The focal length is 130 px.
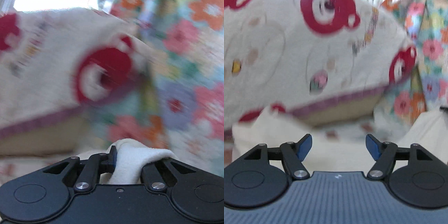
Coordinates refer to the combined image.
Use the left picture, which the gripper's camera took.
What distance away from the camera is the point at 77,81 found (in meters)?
0.389

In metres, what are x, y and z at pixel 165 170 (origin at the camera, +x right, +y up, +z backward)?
(0.034, -0.037, -0.072)

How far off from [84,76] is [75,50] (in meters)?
0.093

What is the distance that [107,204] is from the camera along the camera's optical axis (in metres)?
0.043

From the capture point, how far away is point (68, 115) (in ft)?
1.415

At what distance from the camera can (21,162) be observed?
36.2 centimetres

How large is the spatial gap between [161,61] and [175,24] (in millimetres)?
172

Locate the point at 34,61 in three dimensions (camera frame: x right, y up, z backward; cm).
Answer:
(-24.9, 16.5, -33.8)

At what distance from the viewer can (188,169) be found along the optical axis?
0.216 feet

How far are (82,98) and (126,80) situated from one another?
15.6cm

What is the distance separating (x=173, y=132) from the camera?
1.177 feet

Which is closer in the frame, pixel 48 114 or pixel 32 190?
pixel 32 190

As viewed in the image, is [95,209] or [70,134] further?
[70,134]

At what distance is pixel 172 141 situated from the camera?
360 mm

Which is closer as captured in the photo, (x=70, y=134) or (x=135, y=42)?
(x=135, y=42)

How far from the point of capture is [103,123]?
468mm

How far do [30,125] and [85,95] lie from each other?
22.8 centimetres
